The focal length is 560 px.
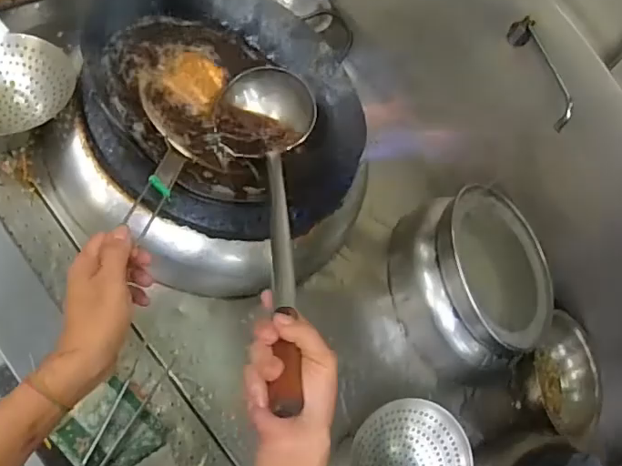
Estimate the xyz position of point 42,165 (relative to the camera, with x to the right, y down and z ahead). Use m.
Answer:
(-0.397, -0.103, 0.768)

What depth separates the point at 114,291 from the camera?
1.390ft

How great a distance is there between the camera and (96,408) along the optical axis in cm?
60.5

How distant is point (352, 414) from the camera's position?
34.99 inches

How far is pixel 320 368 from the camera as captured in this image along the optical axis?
0.452 m

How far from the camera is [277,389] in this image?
44.0 centimetres

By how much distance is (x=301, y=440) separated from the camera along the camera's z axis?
443 millimetres

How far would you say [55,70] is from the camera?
2.467 feet

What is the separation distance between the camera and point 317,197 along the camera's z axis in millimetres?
821

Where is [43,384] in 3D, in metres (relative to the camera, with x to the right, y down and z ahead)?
(-0.196, 0.119, 0.381)

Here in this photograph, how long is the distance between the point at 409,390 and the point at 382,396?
0.060m

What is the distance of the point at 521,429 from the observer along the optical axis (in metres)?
1.005

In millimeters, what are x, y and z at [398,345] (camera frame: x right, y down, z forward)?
(164, 195, 990)
